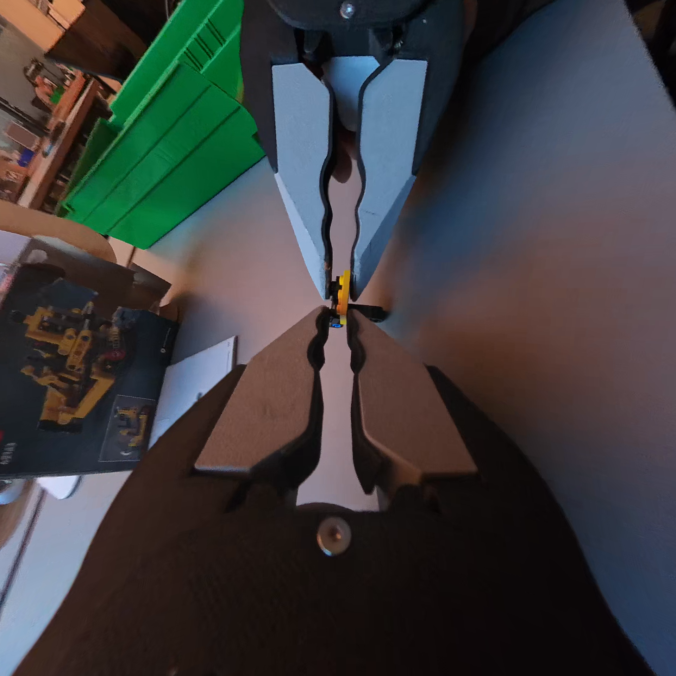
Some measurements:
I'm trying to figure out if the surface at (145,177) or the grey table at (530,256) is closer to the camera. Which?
the grey table at (530,256)
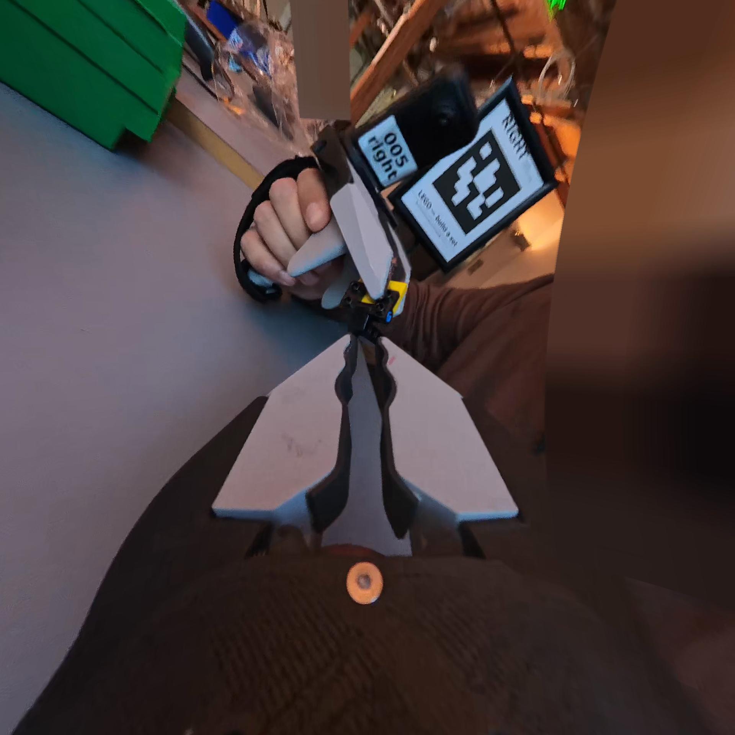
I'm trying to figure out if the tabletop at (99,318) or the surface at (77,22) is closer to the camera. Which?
the tabletop at (99,318)
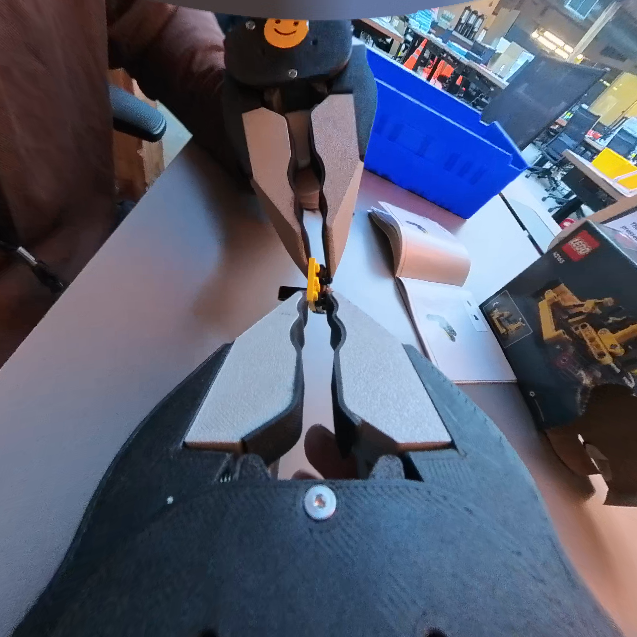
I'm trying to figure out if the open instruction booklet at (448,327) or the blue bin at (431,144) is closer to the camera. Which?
the open instruction booklet
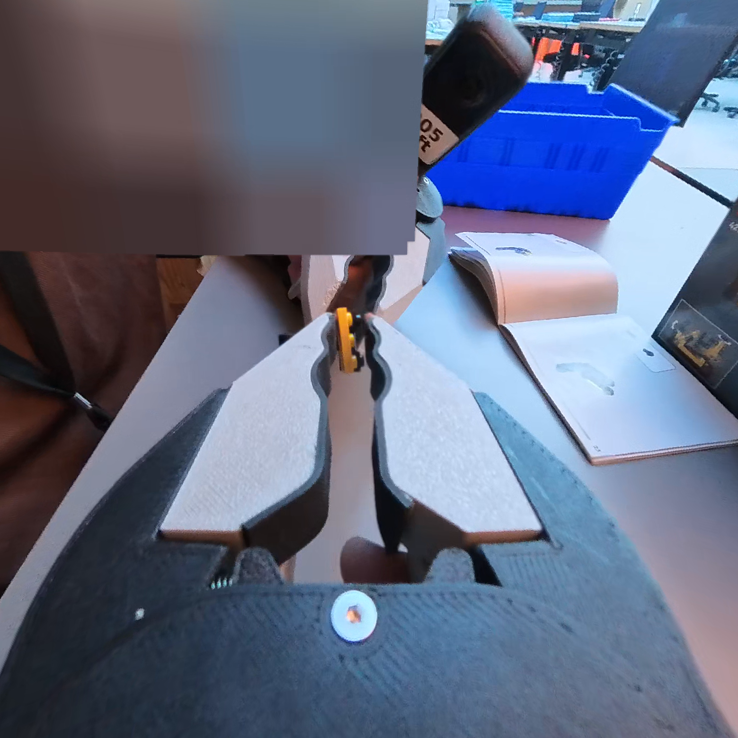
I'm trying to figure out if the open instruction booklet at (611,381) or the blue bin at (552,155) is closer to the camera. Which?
the open instruction booklet
